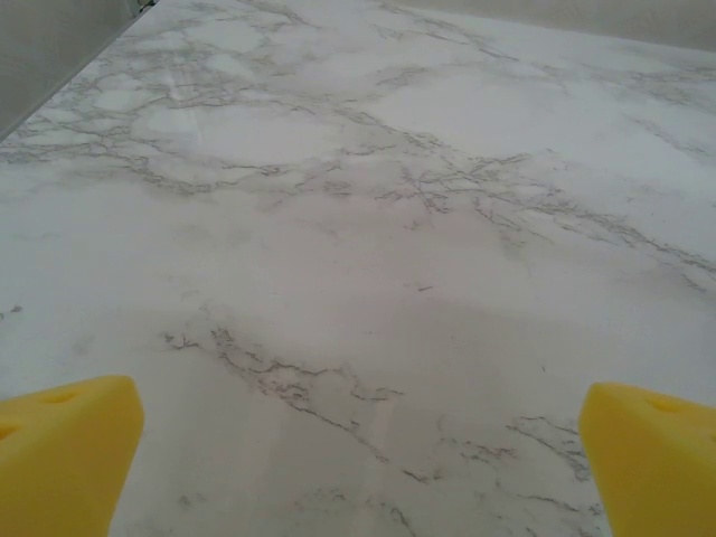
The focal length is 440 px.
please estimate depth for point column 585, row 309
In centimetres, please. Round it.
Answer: 19 centimetres
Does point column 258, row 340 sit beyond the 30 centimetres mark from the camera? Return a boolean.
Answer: false
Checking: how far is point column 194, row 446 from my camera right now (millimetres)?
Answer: 152 millimetres
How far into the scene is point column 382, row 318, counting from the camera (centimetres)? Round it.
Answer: 19 centimetres
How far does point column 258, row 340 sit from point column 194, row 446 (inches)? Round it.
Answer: 2 inches
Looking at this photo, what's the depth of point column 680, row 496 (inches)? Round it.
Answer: 3 inches
